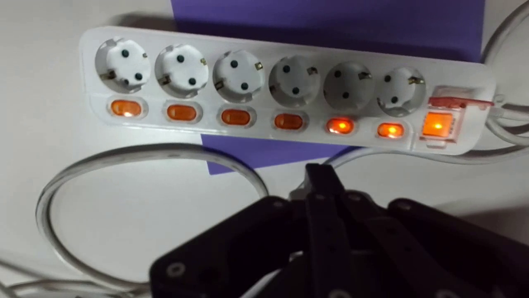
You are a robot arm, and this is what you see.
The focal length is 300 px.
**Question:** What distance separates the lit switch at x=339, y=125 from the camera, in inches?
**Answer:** 9.5 in

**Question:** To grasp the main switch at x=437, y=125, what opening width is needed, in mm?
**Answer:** 24 mm

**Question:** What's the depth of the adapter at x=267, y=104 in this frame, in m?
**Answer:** 0.236 m

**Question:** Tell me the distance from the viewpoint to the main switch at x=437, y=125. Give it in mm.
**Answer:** 246 mm

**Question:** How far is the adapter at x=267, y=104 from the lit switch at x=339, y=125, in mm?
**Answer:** 60 mm

